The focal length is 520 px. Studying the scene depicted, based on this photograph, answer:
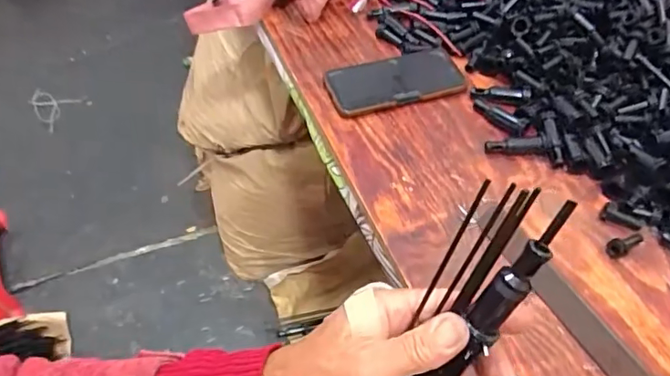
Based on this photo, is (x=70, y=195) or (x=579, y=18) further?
(x=70, y=195)

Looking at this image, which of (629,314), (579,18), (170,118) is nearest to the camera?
(629,314)

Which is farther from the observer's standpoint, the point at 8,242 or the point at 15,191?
the point at 15,191

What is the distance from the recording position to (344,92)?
66.3 cm

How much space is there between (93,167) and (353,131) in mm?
1295

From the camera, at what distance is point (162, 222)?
1.478m

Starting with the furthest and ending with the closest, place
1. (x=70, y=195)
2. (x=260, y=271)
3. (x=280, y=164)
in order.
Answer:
1. (x=70, y=195)
2. (x=260, y=271)
3. (x=280, y=164)

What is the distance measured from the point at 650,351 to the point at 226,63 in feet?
2.980

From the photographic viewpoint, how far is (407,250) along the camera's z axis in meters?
0.495

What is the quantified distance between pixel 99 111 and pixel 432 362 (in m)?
1.776

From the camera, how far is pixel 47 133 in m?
1.719

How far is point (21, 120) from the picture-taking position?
1752mm

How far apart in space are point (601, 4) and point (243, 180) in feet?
2.557

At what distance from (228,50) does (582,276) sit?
0.828 meters

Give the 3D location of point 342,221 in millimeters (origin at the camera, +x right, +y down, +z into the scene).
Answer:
(18, 77, 1209)

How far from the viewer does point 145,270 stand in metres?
1.373

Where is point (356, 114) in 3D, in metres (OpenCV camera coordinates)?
(0.025, -0.085, 0.603)

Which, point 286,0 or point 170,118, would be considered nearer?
point 286,0

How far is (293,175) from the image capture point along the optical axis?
1.076 meters

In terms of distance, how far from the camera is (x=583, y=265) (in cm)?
49.4

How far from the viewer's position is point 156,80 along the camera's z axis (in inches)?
72.72

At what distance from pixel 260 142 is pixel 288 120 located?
9.7 cm

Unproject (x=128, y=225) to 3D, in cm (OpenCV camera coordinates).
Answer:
(-58.9, 10.8, 148.8)
